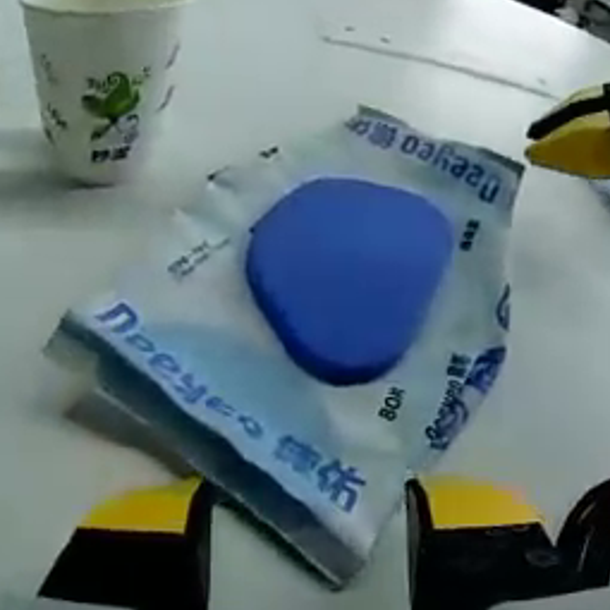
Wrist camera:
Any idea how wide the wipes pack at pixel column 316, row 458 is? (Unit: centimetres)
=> 13.0 cm.
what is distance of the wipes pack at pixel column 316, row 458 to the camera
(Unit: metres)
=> 0.138 m.
